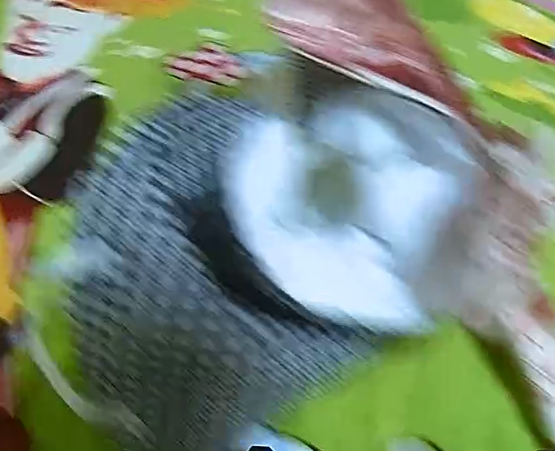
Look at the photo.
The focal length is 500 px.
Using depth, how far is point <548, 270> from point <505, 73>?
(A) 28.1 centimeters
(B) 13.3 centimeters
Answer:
(B) 13.3 centimeters
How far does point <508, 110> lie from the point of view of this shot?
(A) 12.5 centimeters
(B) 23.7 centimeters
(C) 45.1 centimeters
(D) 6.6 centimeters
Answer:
(B) 23.7 centimeters
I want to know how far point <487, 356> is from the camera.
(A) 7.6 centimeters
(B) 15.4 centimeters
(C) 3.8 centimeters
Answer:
(B) 15.4 centimeters
